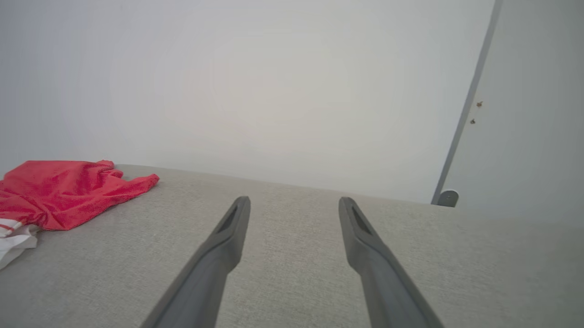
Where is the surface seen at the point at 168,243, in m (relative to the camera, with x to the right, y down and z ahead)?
(-0.152, 0.099, 0.278)

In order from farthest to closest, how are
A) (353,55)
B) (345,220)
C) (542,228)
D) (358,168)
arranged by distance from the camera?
(358,168)
(353,55)
(542,228)
(345,220)

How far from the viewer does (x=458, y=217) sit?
0.326 metres

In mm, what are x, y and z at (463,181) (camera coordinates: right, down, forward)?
(427, 43, 549)

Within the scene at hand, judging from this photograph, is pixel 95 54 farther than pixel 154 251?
Yes

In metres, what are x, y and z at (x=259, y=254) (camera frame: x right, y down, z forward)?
(-0.036, 0.103, 0.258)

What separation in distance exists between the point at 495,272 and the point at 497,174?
398 mm

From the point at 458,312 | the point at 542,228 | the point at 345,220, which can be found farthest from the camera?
the point at 542,228

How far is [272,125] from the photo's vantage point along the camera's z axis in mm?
555

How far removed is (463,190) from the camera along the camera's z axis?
55.7 centimetres

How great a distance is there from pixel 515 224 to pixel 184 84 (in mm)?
708

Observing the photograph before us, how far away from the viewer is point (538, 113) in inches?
17.18

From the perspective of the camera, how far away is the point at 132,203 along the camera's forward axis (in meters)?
0.363

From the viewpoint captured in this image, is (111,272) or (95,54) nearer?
(111,272)

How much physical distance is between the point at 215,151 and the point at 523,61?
0.718m

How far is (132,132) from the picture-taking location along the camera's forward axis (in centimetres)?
68.6

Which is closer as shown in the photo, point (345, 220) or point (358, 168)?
point (345, 220)

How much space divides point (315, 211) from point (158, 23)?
1.813 ft

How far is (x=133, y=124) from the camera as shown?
67.1cm

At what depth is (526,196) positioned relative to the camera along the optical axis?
1.700ft

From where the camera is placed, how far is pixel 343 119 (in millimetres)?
497

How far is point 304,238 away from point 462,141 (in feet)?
1.517

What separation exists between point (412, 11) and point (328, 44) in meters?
0.151
